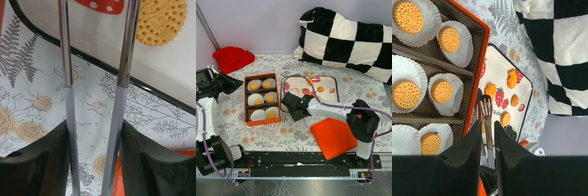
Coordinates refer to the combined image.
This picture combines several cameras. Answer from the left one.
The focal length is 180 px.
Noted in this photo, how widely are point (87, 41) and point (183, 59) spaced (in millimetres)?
98

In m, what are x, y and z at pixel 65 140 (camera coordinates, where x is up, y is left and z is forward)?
(-0.027, 0.020, 0.110)

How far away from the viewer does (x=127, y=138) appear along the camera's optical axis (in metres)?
0.101

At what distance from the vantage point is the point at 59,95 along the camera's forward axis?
0.184m

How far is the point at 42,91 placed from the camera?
0.592ft

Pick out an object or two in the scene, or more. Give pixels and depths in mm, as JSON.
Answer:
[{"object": "tray", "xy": [187, 61], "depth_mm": 179}]

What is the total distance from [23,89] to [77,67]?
60 mm

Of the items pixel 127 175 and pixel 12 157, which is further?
pixel 127 175

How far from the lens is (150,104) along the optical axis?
0.647ft

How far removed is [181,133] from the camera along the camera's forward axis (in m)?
0.217

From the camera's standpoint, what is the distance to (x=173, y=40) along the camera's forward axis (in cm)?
17.0

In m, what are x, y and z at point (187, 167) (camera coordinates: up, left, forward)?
(-0.016, -0.020, 0.040)

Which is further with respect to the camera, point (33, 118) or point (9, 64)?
point (33, 118)

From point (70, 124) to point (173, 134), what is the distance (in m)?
0.146

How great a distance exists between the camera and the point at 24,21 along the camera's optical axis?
0.140 metres

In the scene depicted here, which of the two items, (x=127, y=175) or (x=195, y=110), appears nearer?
(x=127, y=175)

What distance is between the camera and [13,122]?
0.192 meters

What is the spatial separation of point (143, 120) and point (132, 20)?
0.391 ft
